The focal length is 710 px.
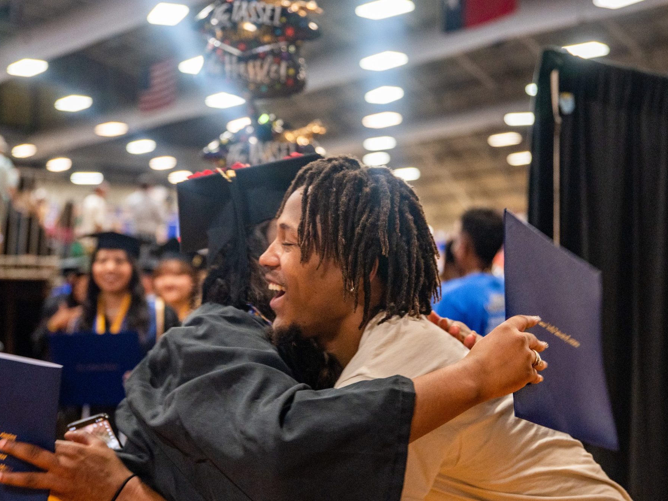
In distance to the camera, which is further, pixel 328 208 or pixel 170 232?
pixel 170 232

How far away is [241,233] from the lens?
1.94 meters

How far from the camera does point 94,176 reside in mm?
19939

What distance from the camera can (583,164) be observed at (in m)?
2.55

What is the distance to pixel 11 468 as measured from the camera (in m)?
1.57

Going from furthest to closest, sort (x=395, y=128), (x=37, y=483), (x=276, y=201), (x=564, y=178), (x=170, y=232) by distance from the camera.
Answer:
(x=395, y=128)
(x=170, y=232)
(x=564, y=178)
(x=276, y=201)
(x=37, y=483)

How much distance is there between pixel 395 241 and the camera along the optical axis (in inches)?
64.2

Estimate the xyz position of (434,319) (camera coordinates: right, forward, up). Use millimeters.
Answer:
(284, 2008, -194)

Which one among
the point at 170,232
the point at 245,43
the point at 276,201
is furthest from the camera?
the point at 170,232

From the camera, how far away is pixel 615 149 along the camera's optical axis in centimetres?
263

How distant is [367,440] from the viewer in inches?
50.7

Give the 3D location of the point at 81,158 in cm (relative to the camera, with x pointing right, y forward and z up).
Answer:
(-675, 1892, 246)

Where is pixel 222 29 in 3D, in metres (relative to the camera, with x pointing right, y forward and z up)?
(-0.48, 3.02, 0.94)

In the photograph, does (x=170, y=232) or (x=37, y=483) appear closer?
(x=37, y=483)

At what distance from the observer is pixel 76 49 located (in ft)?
36.1

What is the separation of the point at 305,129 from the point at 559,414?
1.99 m

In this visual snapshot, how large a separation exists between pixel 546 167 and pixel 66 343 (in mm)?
2281

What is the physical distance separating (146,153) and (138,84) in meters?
4.93

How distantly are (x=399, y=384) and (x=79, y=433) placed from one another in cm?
83

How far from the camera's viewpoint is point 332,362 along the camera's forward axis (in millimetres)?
1792

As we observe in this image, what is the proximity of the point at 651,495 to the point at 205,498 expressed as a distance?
177 cm

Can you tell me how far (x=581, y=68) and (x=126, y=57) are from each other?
12.3 metres
